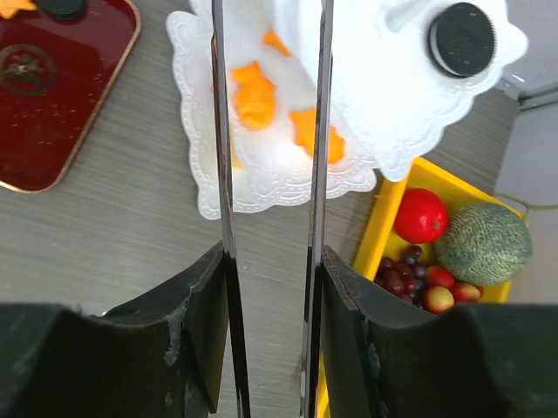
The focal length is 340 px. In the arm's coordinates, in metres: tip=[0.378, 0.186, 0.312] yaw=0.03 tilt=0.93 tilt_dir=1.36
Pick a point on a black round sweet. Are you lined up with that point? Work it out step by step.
Black round sweet: pixel (462, 39)
Spot straight below the gripper: (207, 227)
Gap right in the image ≈ 0.130 m
Gap up in the image ≈ 0.127 m
Image right, in the arm's axes = (cos(yaw), sin(yaw)) = (cos(0.03), sin(0.03)) = (1.000, 0.030)
Image up, in the arm's axes = (-sin(yaw), cos(yaw)) = (-0.030, 1.000)
Move = gap right * image right + gap up * image up = 0.130 * (1.000, 0.030) + 0.127 * (-0.030, 1.000) = (0.126, 0.131) m
Goal = tip + move = (0.378, 0.186) + (0.126, 0.131) = (0.504, 0.317) m
Distance to move = sqrt(0.126^2 + 0.131^2) = 0.182 m
Lined up (within 0.02 m)? 0.182 >= 0.02, so no
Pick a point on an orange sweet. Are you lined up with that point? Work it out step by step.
Orange sweet: pixel (255, 97)
Spot straight below the gripper: (207, 227)
Gap right in the image ≈ 0.025 m
Gap up in the image ≈ 0.117 m
Image right, in the arm's axes = (cos(yaw), sin(yaw)) = (cos(0.03), sin(0.03)) = (1.000, 0.030)
Image up, in the arm's axes = (-sin(yaw), cos(yaw)) = (-0.030, 1.000)
Move = gap right * image right + gap up * image up = 0.025 * (1.000, 0.030) + 0.117 * (-0.030, 1.000) = (0.021, 0.118) m
Goal = tip + move = (0.378, 0.186) + (0.021, 0.118) = (0.399, 0.304) m
Distance to move = sqrt(0.021^2 + 0.118^2) = 0.120 m
Lined up (within 0.02 m)? 0.120 >= 0.02, so no
